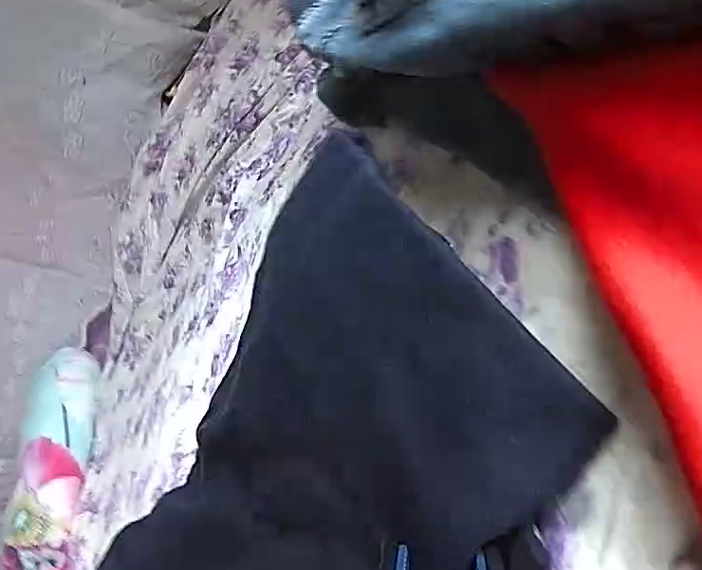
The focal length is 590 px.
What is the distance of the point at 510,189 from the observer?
18.0 centimetres

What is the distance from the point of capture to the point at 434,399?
0.454 ft

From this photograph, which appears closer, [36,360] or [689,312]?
[689,312]

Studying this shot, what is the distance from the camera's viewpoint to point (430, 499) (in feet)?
0.411

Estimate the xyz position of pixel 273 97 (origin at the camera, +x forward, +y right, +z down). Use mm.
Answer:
(655, -93, -220)

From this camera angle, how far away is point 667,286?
9.6cm

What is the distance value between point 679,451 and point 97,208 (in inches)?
37.15

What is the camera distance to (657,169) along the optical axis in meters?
0.103

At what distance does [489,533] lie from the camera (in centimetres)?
11.0

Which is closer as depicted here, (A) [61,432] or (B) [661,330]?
(B) [661,330]

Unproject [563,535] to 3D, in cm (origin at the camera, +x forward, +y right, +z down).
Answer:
(10.9, 4.5, 5.2)

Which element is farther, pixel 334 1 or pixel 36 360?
pixel 36 360

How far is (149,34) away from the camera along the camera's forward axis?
2.481 feet

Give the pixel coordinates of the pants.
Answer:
(378, 355)

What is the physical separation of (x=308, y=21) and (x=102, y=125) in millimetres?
676

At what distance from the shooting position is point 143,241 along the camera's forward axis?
825mm

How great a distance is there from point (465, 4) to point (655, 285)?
0.091 meters

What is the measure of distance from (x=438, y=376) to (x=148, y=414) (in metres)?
0.501
